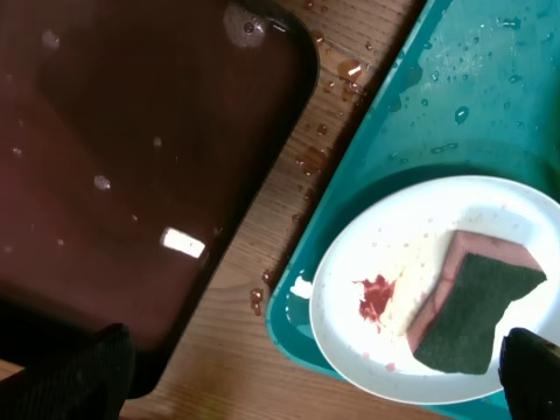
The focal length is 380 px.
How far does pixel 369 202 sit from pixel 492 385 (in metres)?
0.18

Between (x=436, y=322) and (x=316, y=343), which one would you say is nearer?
(x=436, y=322)

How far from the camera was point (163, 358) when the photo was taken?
28.9 centimetres

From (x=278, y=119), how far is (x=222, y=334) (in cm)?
17.4

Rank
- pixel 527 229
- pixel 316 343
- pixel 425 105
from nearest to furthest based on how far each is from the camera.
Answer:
pixel 425 105
pixel 527 229
pixel 316 343

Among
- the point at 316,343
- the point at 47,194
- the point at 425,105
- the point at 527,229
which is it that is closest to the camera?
the point at 425,105

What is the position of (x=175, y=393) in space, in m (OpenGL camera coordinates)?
(-0.088, -0.157, -0.331)

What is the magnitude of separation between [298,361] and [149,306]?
116 millimetres

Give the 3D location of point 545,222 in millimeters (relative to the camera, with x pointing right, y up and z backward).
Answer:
(173, -8, -230)

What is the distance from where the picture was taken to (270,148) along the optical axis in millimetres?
233

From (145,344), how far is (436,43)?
0.29m

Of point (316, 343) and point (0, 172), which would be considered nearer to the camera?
point (0, 172)

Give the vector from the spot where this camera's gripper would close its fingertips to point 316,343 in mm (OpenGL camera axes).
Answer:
(20, -70, -197)

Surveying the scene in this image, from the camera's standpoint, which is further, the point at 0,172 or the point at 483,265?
the point at 0,172

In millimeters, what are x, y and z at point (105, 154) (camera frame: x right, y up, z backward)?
(-106, 34, -244)

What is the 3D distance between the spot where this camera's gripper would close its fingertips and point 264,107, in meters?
0.16

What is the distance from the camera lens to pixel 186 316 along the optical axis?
284 mm

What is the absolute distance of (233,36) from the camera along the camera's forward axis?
209 millimetres

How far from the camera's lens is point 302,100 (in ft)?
0.72

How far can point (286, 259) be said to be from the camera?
268 mm

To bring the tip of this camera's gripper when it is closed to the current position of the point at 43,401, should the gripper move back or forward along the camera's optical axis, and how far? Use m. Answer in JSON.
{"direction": "back", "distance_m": 0.026}

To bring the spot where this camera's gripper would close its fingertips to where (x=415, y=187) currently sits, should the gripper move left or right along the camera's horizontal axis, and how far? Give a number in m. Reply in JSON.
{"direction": "right", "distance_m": 0.073}

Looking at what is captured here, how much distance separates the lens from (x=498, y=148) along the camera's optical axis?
0.22 metres

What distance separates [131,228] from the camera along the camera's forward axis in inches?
10.37

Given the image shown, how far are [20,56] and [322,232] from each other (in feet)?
0.66

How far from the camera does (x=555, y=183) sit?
0.22 metres

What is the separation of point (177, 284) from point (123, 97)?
130 millimetres
